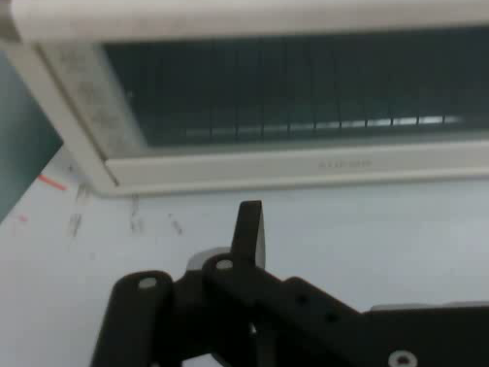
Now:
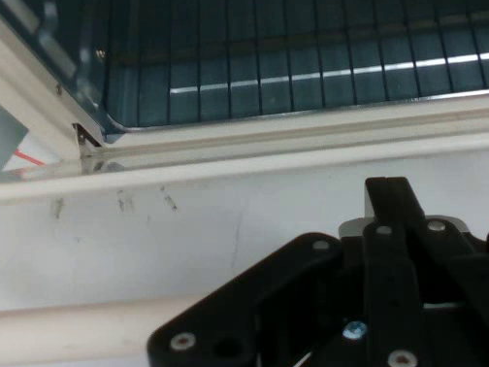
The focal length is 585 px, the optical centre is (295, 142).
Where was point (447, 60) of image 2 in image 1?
[418, 122]
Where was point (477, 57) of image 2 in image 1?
[443, 122]
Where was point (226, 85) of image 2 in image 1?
[232, 130]
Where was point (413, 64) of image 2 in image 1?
[390, 123]
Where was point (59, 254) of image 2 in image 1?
[73, 268]
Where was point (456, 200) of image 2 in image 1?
[422, 239]
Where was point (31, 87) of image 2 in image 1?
[84, 116]
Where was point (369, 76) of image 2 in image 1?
[353, 130]
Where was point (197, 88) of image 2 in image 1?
[207, 131]
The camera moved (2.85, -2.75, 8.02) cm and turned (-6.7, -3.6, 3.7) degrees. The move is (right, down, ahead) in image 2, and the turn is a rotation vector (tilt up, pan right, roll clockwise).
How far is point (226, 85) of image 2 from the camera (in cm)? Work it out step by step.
In image 1: (232, 130)
Lens distortion: small
Without the rotation = (232, 130) rotated by (6.7, 3.6, -3.7) degrees = (266, 64)
Parallax in x = 266 - 226 = 40 px
Pixels from centre = 266 - 295 = -29 px
Depth = (focal length * move right - pixels from centre * move ahead) / parallax = (585 * 2.85 - (-29) * 8.02) / 40 = (1667.25 - (-232.58)) / 40 = 1899.83 / 40 = 47.5 cm
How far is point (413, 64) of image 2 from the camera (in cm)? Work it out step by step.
In image 1: (390, 123)
Lens distortion: small
Without the rotation = (390, 123) rotated by (6.7, 3.6, -3.7) degrees = (426, 46)
Parallax in y = 46 - 64 = -18 px
Pixels from centre = 46 - 142 = -96 px
Depth = (focal length * move down - pixels from centre * move ahead) / parallax = (585 * (-2.75) - (-96) * 8.02) / (-18) = (-1608.75 - (-769.92)) / (-18) = -838.83 / (-18) = 46.6 cm
